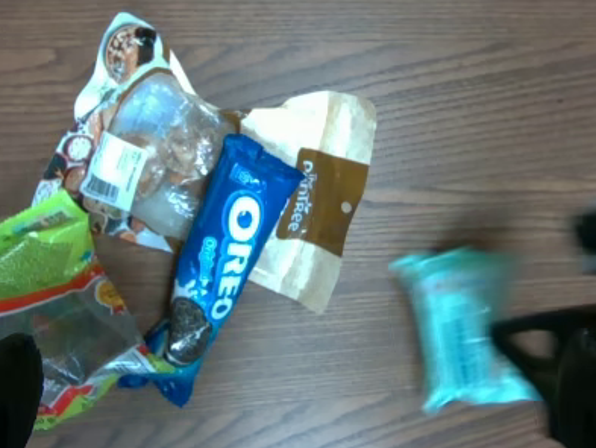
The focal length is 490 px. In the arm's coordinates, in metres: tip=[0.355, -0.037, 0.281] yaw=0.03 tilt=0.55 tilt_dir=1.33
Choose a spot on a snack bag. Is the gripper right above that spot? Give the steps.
Snack bag: at (23, 284)
Spot straight below the gripper: (234, 265)
Offset right in the picture ≈ -0.133 m
Offset up in the picture ≈ -0.012 m
Picture right, in the arm's axes = (cos(yaw), sin(yaw)) = (cos(0.03), sin(0.03)) = (1.000, 0.030)
Picture up, in the arm's axes = (-sin(yaw), cos(yaw)) = (-0.030, 1.000)
Move = offset right × picture right + offset up × picture up = -0.133 × (1.000, 0.030) + (-0.012) × (-0.030, 1.000) = (-0.133, -0.016) m
New position = tip + move = (0.355, -0.037) + (-0.133, -0.016) = (0.222, -0.053) m
Length of the move = √((-0.133)² + (-0.016)²) = 0.134 m
Lined up (within 0.02 m)? 0.134 ≥ 0.02, so no
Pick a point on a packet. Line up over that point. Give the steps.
Packet: at (454, 280)
Spot straight below the gripper: (234, 265)
Offset right in the picture ≈ 0.173 m
Offset up in the picture ≈ -0.015 m
Picture right, in the arm's axes = (cos(yaw), sin(yaw)) = (cos(0.03), sin(0.03)) = (1.000, 0.030)
Picture up, in the arm's axes = (-sin(yaw), cos(yaw)) = (-0.030, 1.000)
Move = offset right × picture right + offset up × picture up = 0.173 × (1.000, 0.030) + (-0.015) × (-0.030, 1.000) = (0.173, -0.010) m
New position = tip + move = (0.355, -0.037) + (0.173, -0.010) = (0.528, -0.047) m
Length of the move = √(0.173² + (-0.010)²) = 0.173 m
Lined up before moving (within 0.02 m)? 0.173 ≥ 0.02, so no
